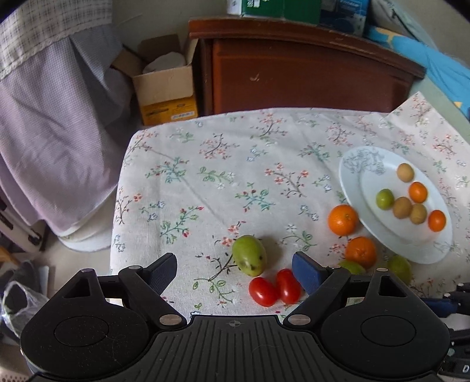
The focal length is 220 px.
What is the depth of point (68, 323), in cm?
4.6
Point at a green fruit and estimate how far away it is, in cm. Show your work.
Position in the image: (250, 256)
Endpoints: (239, 237), (260, 275)
Size in the image = sqrt((260 - 239)^2 + (275 - 237)^2) = 43 px
True size ≈ 3.6 cm
Distance = focal length * true size / size in the image = 220 * 3.6 / 43 = 18.4 cm
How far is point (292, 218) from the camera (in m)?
0.226
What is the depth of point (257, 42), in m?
0.250
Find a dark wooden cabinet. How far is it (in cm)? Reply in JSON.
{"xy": [294, 73], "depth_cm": 30.0}
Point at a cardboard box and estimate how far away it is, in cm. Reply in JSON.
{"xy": [164, 85], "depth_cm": 38.5}
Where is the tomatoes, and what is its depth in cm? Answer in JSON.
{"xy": [264, 292], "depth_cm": 16.1}
